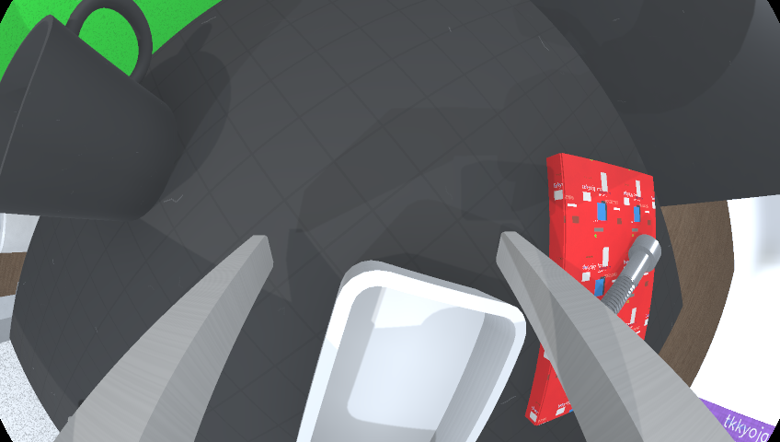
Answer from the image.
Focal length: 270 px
Prompt: Looking at the image, is the bolt at (x=633, y=272) situated on the gripper's left or right?
Response: Right.

Prompt: For alignment with the tray at (x=409, y=359), would you move the gripper left or right?
Response: Right.

Prompt: Distance from the jaw tips to the book at (x=593, y=250) along the approach axis? A rough figure will do.
Response: 2cm.

